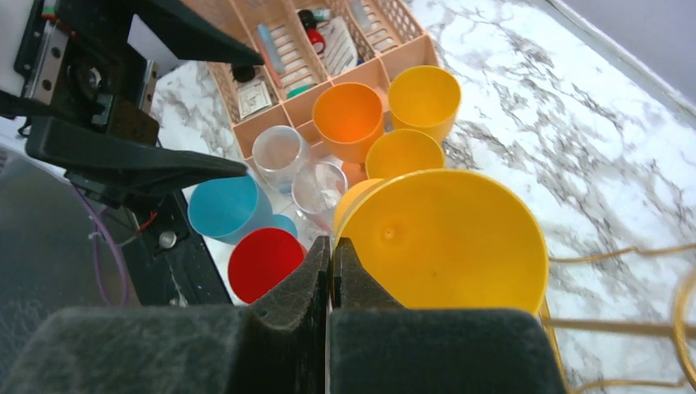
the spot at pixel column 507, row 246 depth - 15.5 centimetres
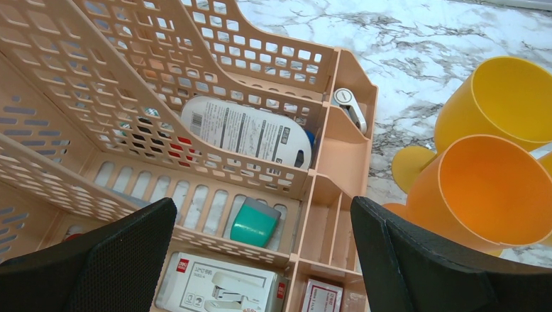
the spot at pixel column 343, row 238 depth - 33.6 centimetres
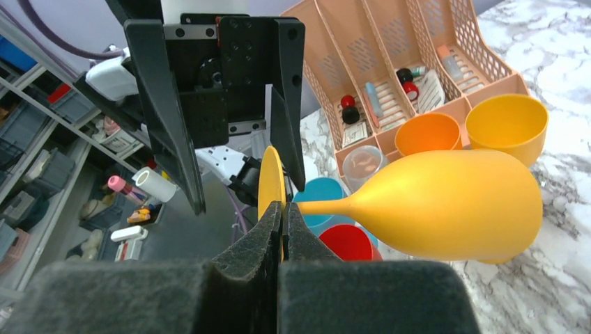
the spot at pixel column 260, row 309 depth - 5.6 centimetres
